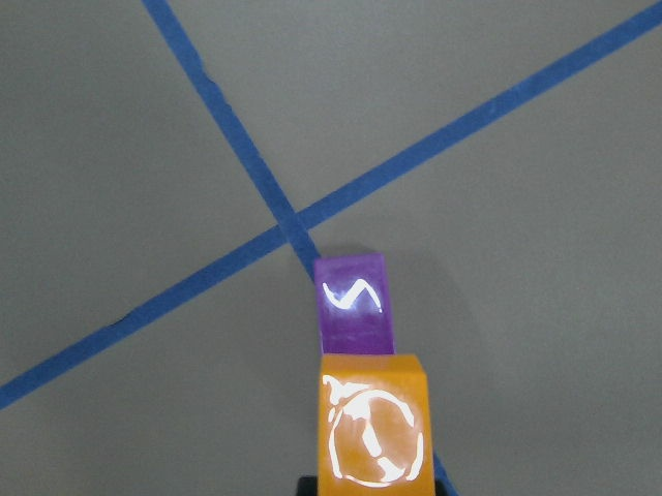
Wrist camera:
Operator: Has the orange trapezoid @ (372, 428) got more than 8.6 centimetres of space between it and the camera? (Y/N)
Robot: Y
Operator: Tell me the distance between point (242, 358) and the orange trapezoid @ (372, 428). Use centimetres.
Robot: approximately 11.2 centimetres
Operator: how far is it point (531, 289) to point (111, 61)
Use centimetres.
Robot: approximately 22.8 centimetres
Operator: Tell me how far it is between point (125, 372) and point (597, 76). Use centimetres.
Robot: approximately 26.7 centimetres
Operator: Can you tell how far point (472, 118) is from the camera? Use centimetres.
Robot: approximately 22.6 centimetres
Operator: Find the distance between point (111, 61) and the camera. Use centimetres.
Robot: approximately 22.8 centimetres
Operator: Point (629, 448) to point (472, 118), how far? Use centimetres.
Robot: approximately 17.7 centimetres
